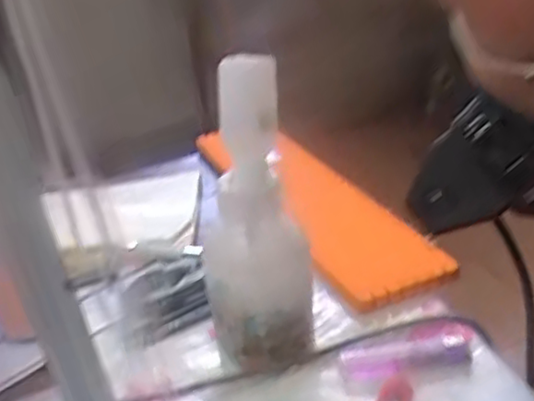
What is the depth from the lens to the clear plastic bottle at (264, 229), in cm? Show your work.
Opposite edges: (239, 53), (266, 370)
Actual size parallel to the image plane ≈ 19.5 cm
Apparent size = √((266 − 239)² + (370 − 53)²) = 318 px
Focal length ≈ 660 px
Distance = focal length × actual size ÷ apparent size = 660 × 19.5 ÷ 318 = 40.5 cm
